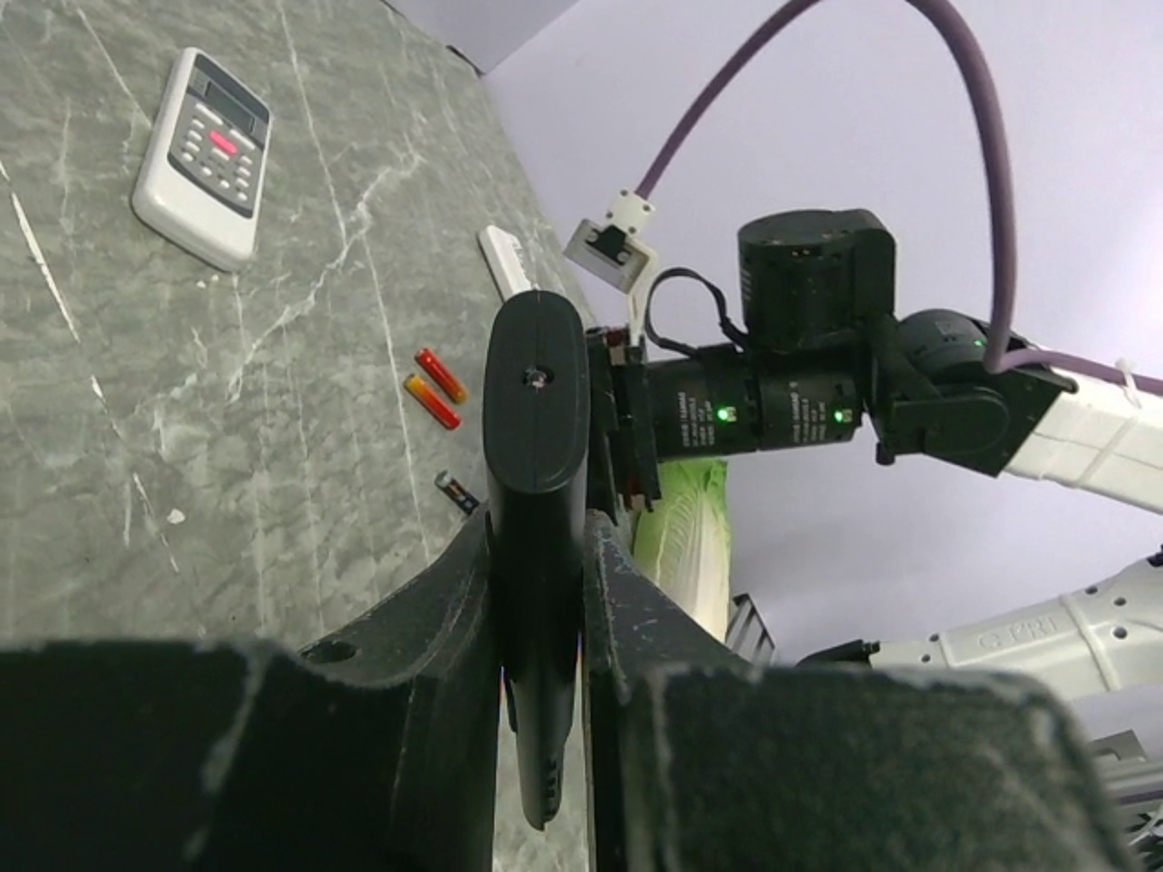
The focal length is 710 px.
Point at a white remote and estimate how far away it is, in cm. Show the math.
Pixel: (200, 182)
Edge pixels: (151, 141), (262, 175)
Size in pixels = √((262 - 151)² + (175 - 141)²) = 116 px
Real size ≈ 5.6 cm
Depth = focal length × real size / size in pixels = 710 × 5.6 / 116 = 34.3 cm
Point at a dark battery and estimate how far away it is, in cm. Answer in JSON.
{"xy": [446, 482], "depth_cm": 42.3}
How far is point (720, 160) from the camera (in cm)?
78.7
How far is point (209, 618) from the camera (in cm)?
26.3
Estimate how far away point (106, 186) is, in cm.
30.9
